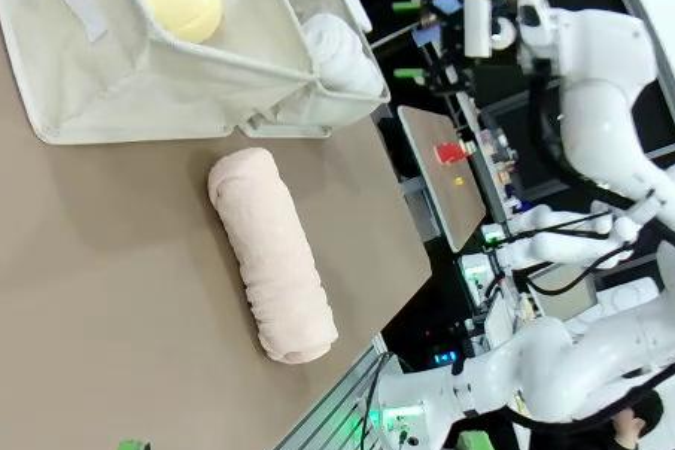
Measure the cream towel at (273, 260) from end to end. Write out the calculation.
True size ≈ 21.3 cm
Edges: (235, 152), (308, 359)
Size in pixels = √((308 − 235)² + (359 − 152)²) = 219 px
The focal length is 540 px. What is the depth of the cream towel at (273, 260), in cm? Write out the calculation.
Depth = focal length × true size / size in pixels = 540 × 21.3 / 219 = 52.5 cm
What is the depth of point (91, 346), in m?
0.364
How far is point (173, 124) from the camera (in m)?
0.491
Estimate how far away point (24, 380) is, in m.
0.311
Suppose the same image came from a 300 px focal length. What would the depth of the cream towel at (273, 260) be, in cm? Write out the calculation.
Depth = focal length × true size / size in pixels = 300 × 21.3 / 219 = 29.2 cm
